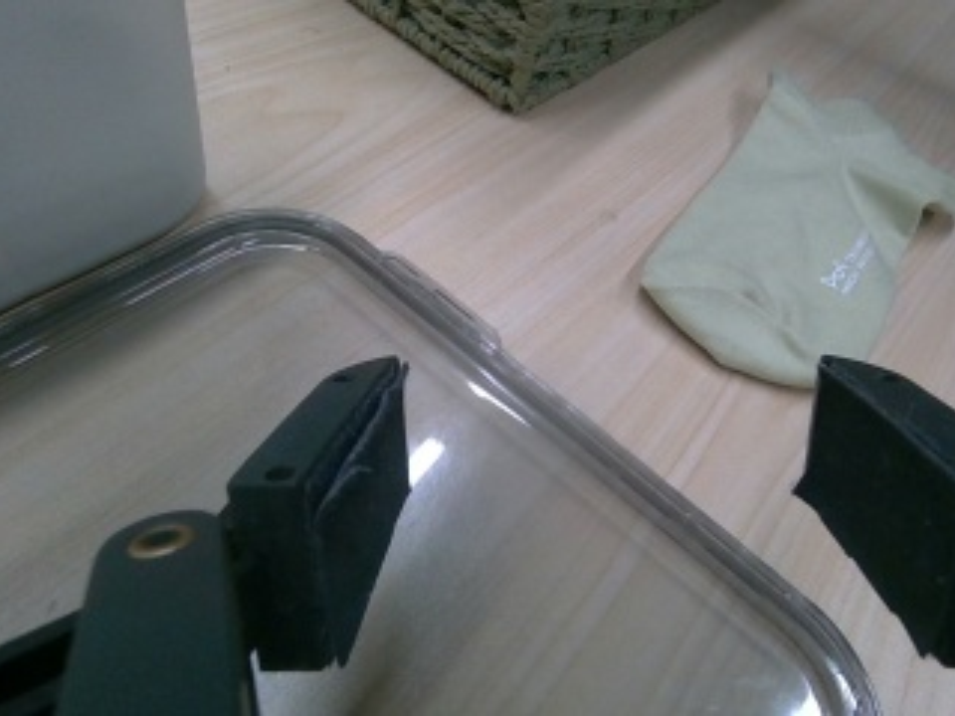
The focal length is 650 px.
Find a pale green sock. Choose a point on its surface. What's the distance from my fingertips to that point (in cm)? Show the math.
Where the fingertips would meet: pixel (602, 401), depth ≈ 11.4 cm
Pale green sock: pixel (771, 264), depth ≈ 21.8 cm
Ahead = object depth - fingertip depth = 21.8 - 11.4 = 10.4 cm
Right of the fingertips ≈ 6.6 cm
Down from the fingertips ≈ -3.9 cm
Distance = √(ahead² + right² + down²) = √(10.4² + 6.6² + (-3.9)²) = 12.9 cm
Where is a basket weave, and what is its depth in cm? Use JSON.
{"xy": [520, 49], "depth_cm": 21.1}
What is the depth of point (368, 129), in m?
0.209
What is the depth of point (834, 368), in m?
0.094
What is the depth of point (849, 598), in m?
0.158
